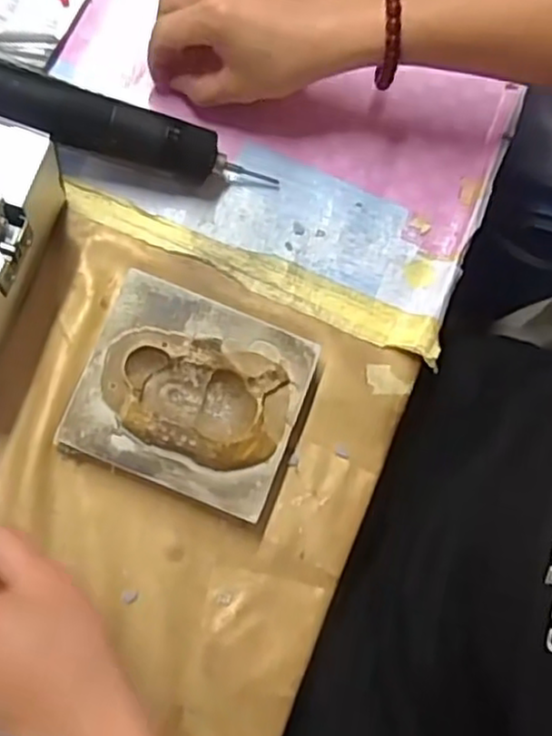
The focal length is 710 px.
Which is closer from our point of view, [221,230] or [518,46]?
[518,46]

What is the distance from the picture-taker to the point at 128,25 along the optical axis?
44.0 cm

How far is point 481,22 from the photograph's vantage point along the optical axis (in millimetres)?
370

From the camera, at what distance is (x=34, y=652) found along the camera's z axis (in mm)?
261

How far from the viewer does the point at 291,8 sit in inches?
15.02

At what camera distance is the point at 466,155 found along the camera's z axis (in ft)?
1.53

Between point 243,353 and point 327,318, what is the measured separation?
64mm

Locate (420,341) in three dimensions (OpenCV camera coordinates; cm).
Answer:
(8.0, -1.7, 42.6)

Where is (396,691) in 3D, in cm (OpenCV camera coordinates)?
(6.9, 19.5, 45.4)

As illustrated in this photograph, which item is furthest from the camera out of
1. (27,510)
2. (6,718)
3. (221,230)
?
(221,230)

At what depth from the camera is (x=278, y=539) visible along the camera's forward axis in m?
0.40

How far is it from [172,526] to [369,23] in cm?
29.3

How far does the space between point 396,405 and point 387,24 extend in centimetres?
20.8

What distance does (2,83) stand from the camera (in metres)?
0.36

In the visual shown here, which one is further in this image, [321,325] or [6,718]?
[321,325]

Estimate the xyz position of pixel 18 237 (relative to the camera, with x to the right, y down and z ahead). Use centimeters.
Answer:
(-12.8, -6.5, 33.3)

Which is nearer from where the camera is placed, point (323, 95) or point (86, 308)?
point (86, 308)

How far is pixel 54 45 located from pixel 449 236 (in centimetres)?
27.1

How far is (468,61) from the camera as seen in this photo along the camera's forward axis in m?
0.39

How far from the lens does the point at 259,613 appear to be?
0.39 meters

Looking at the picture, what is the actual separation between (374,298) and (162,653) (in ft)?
0.77

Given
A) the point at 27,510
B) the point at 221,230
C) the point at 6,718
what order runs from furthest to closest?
the point at 221,230, the point at 27,510, the point at 6,718

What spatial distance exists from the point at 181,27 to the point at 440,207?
0.19 m
